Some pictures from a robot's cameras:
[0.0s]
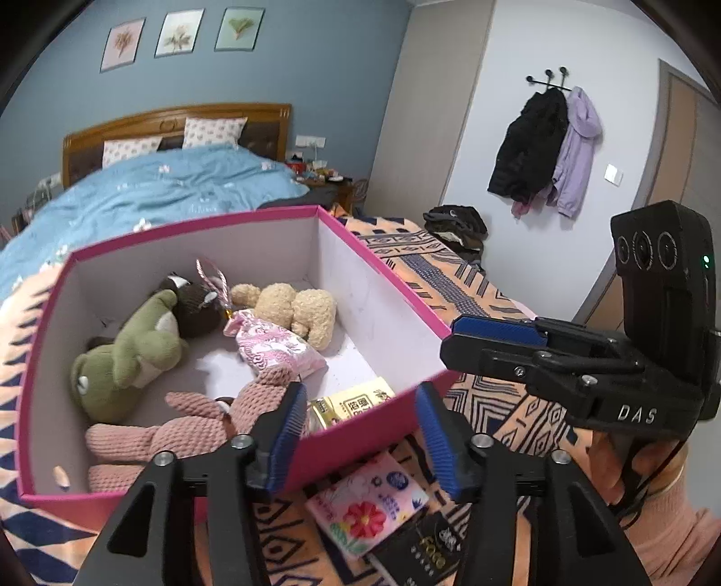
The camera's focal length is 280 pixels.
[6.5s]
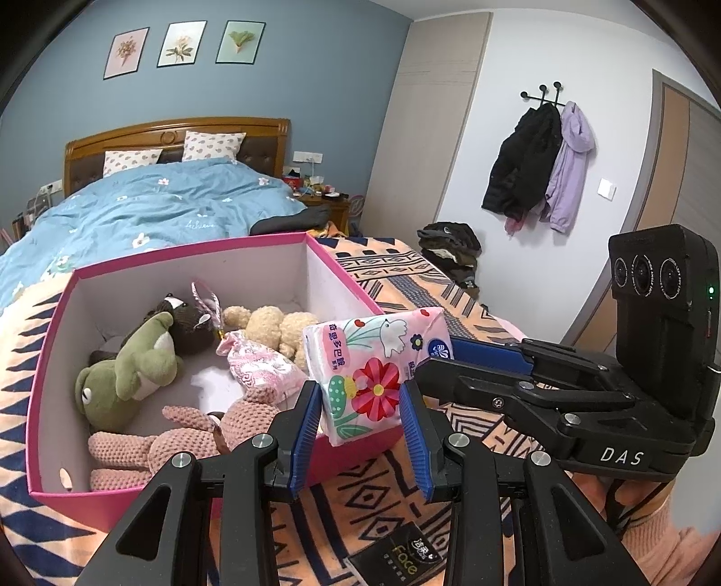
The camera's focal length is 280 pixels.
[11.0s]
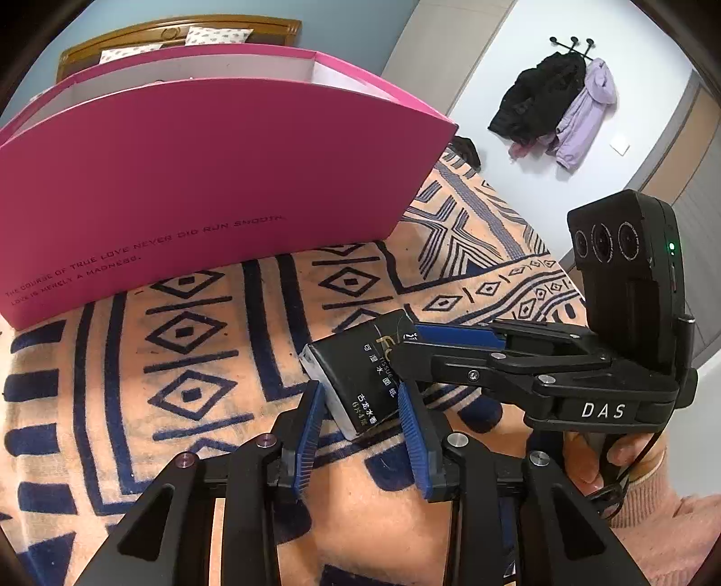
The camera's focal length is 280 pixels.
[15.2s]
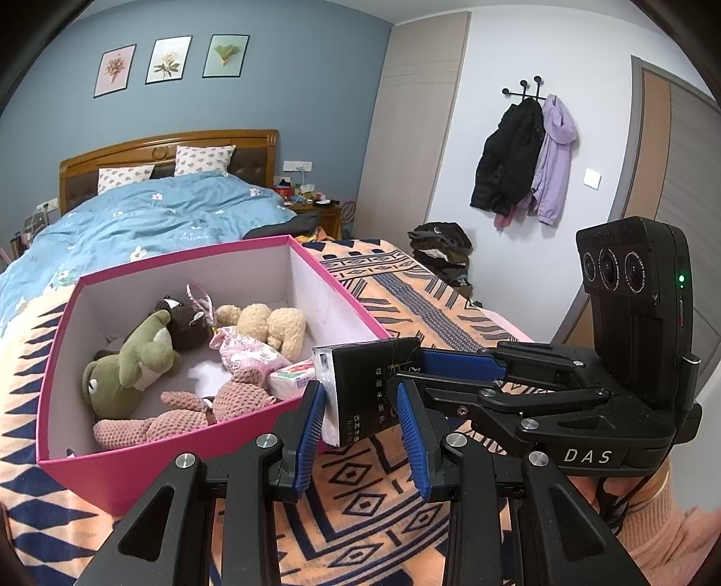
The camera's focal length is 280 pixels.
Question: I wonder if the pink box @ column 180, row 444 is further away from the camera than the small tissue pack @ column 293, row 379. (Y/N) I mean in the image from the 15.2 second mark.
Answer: N

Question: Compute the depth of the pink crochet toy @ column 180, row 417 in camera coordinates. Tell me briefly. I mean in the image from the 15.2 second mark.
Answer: Looks like 0.175m.

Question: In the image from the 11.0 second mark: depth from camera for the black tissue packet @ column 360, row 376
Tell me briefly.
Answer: Approximately 0.121m.

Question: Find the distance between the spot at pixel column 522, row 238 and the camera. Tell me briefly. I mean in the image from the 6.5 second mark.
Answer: About 1.316m.

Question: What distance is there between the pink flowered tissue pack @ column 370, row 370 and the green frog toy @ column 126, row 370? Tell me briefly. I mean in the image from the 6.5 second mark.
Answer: Just about 0.193m.

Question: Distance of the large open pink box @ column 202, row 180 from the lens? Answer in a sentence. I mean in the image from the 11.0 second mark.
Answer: It's about 0.093m away.

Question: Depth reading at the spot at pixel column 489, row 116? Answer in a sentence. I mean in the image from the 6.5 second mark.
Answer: Its depth is about 1.233m.

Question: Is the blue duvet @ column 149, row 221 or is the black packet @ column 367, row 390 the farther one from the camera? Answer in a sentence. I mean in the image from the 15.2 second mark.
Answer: I'd go with the blue duvet.

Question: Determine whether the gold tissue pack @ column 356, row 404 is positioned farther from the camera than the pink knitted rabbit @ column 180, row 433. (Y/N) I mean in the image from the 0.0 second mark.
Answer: Y

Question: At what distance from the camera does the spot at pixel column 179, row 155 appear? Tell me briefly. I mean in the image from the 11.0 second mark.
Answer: About 0.076m from the camera.

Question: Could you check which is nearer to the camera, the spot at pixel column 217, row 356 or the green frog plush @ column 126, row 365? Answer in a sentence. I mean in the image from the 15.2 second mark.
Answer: I'd say the green frog plush @ column 126, row 365.

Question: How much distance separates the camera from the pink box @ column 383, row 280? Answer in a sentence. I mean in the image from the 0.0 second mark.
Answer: Its depth is about 0.233m.

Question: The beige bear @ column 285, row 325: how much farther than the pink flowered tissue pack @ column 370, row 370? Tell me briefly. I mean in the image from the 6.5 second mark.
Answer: Around 0.167m, I think.

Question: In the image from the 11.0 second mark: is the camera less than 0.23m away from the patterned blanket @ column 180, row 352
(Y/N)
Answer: Y

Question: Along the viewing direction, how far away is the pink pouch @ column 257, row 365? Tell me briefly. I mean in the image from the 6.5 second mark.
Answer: Around 0.231m.

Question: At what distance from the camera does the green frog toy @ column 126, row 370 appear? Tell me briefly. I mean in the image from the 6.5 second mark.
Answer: About 0.157m.

